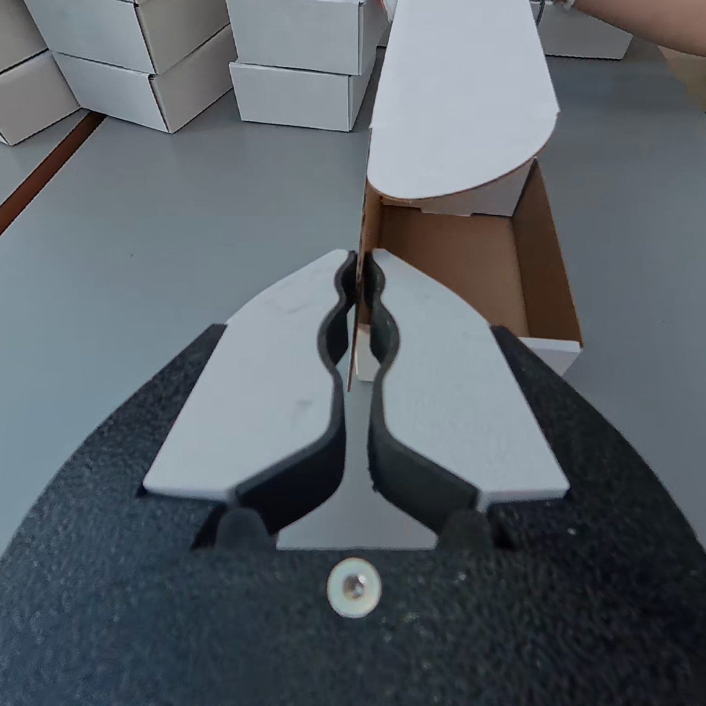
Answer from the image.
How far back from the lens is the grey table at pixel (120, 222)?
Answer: The depth is 32 centimetres.
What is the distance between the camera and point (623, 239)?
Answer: 31 centimetres or so.
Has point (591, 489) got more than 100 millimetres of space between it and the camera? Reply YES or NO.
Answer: NO
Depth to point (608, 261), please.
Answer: 30 centimetres.
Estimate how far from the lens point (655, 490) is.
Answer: I'd estimate 7 centimetres.
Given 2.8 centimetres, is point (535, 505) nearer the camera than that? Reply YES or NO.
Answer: NO
